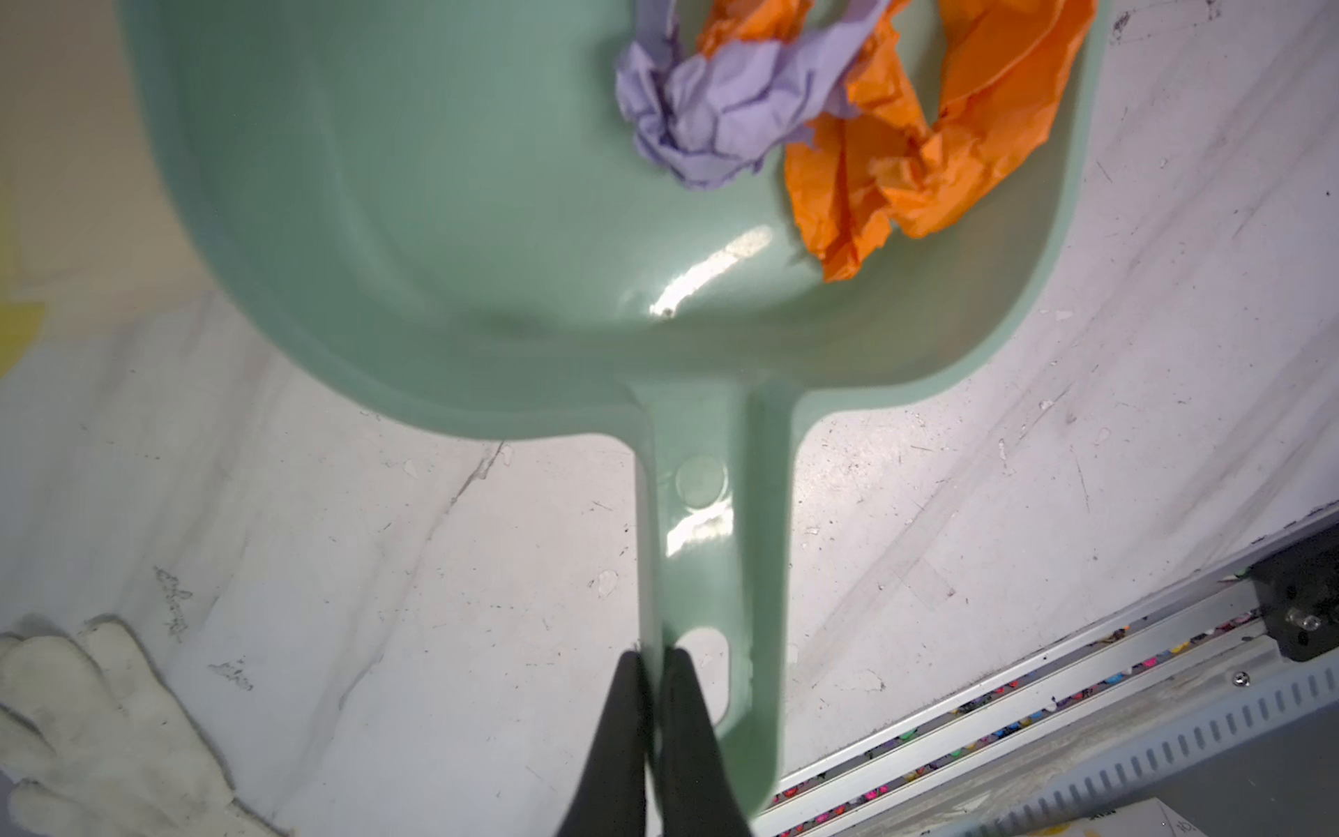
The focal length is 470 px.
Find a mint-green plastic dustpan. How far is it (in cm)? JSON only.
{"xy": [429, 216], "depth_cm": 8.6}
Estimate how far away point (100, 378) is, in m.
0.256
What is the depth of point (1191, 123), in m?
0.240
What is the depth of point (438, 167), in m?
0.085
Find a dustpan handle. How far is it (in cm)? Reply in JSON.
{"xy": [718, 448], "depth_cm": 8.5}
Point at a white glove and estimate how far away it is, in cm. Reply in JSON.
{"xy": [118, 771], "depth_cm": 30.0}
